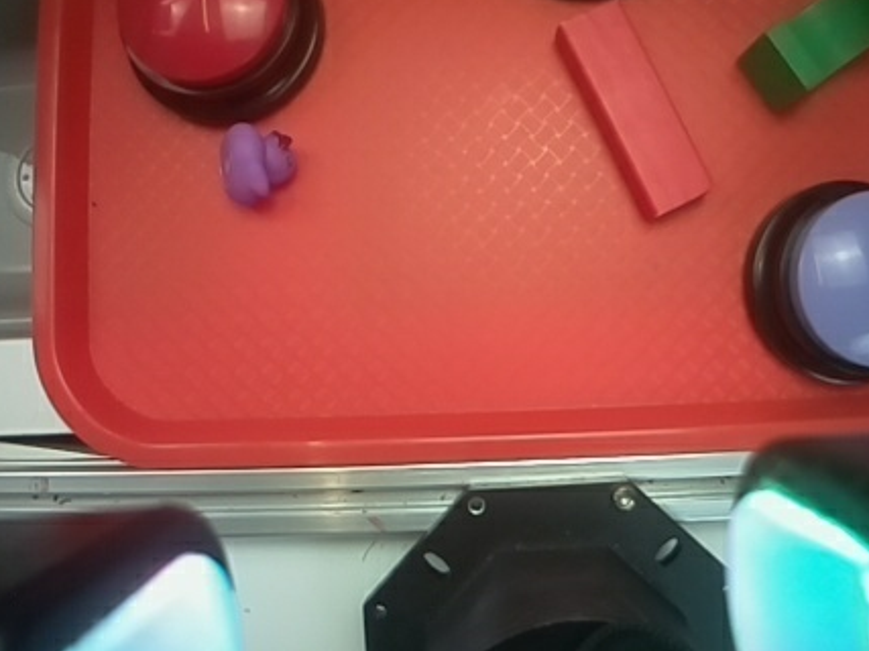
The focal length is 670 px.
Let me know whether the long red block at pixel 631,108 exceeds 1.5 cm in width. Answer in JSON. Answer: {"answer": true}
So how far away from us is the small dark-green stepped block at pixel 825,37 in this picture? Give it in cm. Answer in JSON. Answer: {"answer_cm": 28.0}
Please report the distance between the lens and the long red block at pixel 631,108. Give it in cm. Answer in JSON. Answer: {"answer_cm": 28.6}
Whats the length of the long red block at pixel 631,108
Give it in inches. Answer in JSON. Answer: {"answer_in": 3.7}
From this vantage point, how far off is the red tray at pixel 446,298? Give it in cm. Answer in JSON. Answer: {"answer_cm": 29.5}
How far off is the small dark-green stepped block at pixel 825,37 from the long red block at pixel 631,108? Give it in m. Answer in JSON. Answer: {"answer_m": 0.089}
